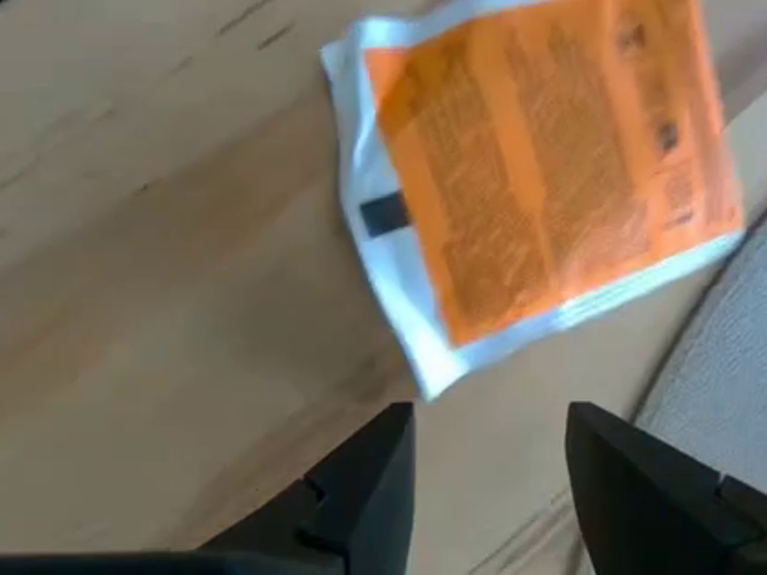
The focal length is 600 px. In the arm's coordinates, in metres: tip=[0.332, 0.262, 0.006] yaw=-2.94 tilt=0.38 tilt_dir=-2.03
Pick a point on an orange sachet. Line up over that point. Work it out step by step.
Orange sachet: at (542, 162)
Going straight down, the gripper lands at: (485, 414)
Gap right in the picture ≈ 0.009 m
Gap up in the picture ≈ 0.049 m
Picture right, in the arm's axes = (cos(yaw), sin(yaw)) = (cos(-2.94), sin(-2.94)) = (-0.980, -0.200)
Picture up, in the arm's axes = (-sin(yaw), cos(yaw)) = (0.200, -0.980)
Move = gap right × picture right + gap up × picture up = 0.009 × (-0.980, -0.200) + 0.049 × (0.200, -0.980) = (0.001, -0.050) m
Target = tip + move = (0.332, 0.262) + (0.001, -0.050) = (0.333, 0.212) m
Length of the move = √(0.001² + (-0.050)²) = 0.050 m
Lined up before the move (within 0.02 m)? 0.050 ≥ 0.02, so no
